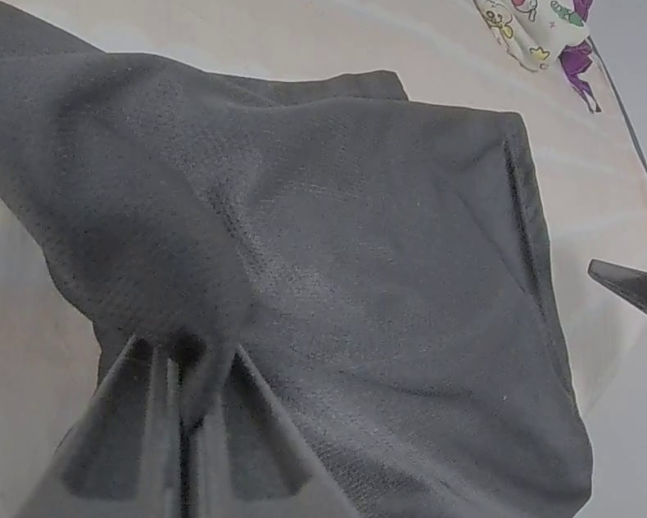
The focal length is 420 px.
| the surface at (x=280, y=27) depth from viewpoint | 18.2 centimeters |
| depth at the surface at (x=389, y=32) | 25.8 centimeters |
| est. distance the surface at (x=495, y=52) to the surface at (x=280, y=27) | 32.5 centimeters |
